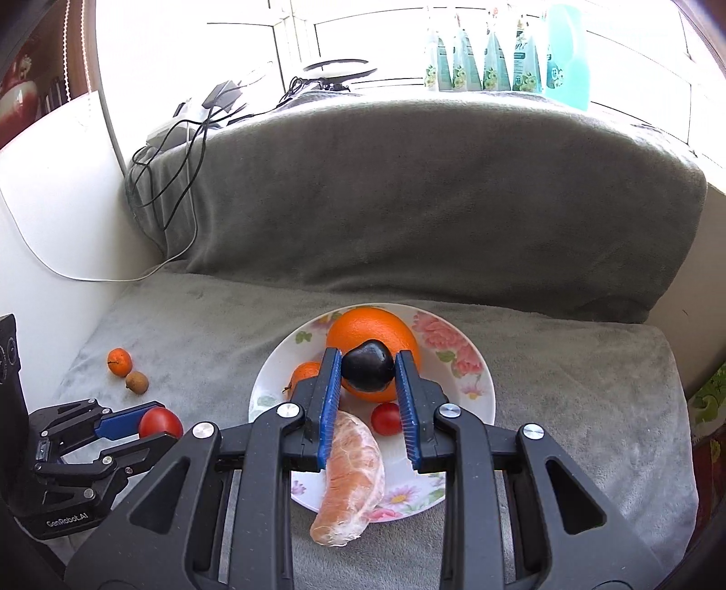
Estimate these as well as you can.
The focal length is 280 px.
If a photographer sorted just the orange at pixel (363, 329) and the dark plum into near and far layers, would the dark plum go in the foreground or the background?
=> the foreground
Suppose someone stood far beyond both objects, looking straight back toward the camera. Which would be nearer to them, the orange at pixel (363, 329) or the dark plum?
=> the orange
